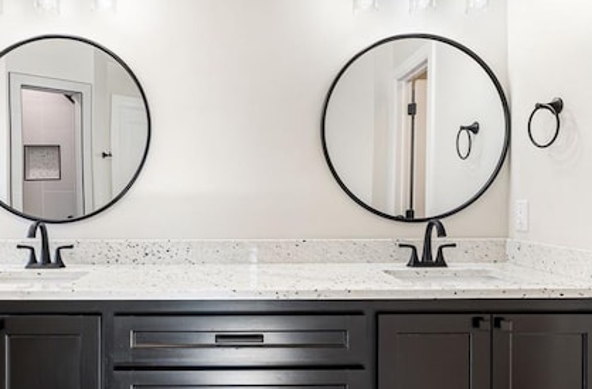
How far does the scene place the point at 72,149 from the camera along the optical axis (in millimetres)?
1997

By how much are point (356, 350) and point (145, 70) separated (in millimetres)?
1381

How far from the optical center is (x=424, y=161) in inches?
85.0

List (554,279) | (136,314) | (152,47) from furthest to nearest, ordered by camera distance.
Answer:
(152,47)
(554,279)
(136,314)

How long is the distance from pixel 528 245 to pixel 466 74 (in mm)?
738

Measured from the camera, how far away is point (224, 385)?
1.43 m

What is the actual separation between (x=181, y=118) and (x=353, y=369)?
1201mm

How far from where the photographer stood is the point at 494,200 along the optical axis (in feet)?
7.26

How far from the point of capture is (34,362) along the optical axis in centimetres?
137

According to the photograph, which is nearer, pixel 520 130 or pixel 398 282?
pixel 398 282

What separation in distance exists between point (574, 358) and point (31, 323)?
1584mm

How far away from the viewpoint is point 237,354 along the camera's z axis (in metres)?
1.45

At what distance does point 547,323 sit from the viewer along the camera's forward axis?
5.06 feet

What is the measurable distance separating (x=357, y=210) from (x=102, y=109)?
114cm

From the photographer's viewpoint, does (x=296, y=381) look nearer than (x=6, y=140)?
Yes

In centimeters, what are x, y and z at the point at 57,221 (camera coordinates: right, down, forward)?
(-98, 11, 197)

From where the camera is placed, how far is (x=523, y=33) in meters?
2.11

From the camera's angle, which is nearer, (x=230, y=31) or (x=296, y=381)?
(x=296, y=381)

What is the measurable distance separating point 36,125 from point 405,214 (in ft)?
5.14

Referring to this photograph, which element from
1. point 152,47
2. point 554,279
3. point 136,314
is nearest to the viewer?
point 136,314

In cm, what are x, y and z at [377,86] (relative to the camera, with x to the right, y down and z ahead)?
(33, -44, 215)

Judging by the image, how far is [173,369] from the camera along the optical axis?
1418 millimetres

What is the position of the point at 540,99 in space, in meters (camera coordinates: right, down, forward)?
(0.88, -0.34, 1.98)
